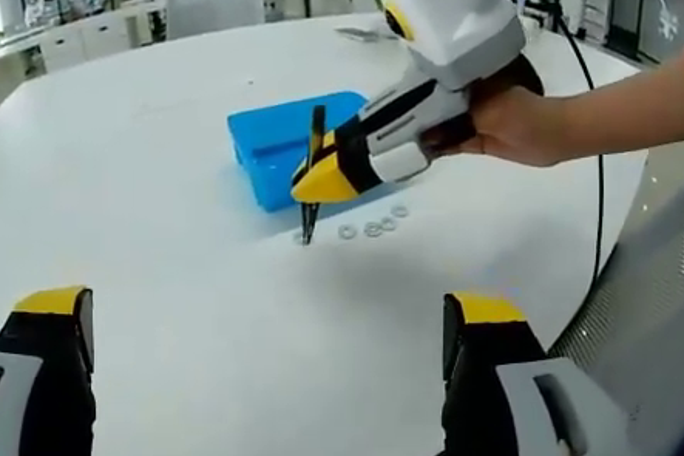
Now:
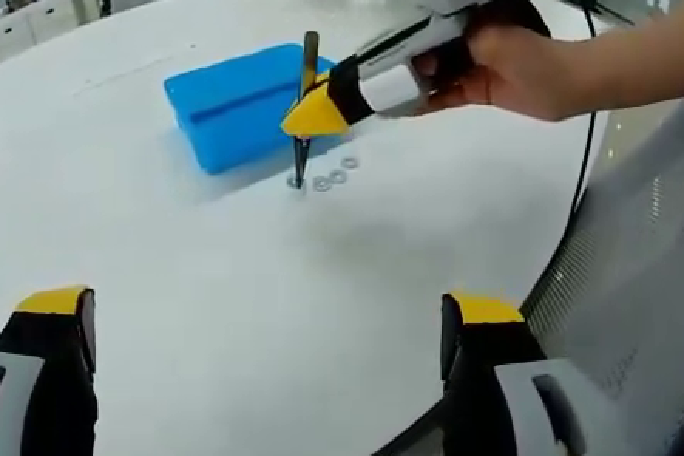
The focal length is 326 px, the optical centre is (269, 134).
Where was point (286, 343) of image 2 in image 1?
[327, 375]
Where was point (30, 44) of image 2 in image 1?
[81, 58]
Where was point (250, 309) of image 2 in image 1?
[297, 341]
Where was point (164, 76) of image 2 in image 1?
[228, 111]
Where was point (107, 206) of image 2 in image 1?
[161, 230]
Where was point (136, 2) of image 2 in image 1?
[191, 31]
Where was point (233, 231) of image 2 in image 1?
[286, 267]
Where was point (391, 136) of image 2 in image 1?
[438, 188]
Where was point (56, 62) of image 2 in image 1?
[111, 81]
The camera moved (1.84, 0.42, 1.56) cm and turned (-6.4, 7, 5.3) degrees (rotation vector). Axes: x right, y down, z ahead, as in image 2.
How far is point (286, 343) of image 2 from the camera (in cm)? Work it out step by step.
Same point in image 1: (327, 375)
Lens distortion: too large to triangulate
Depth: about 16.8 cm
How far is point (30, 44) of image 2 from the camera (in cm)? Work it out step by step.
Same point in image 1: (81, 58)
Lens distortion: too large to triangulate
Depth: about 197.6 cm
